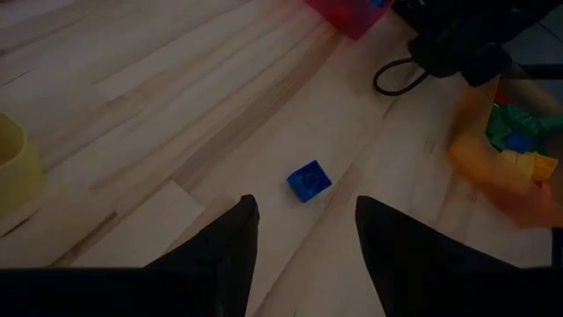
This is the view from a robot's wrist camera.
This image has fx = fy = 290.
[request] Suppose I rotate this shot 90° clockwise to make it portrait. Will the small blue studded brick seen at (310, 180) sit higher or lower in the frame than the wooden plank seen at (134, 245)?
[reply] lower
[request] If this photo were printed on clear film and viewed from the front, would the small blue studded brick seen at (310, 180) be on the left or right of the wooden plank seen at (134, 245)?
[reply] right
[request] Viewed upside down, would the wooden plank seen at (134, 245) look higher in the photo than the small blue studded brick seen at (310, 180)?
[reply] yes
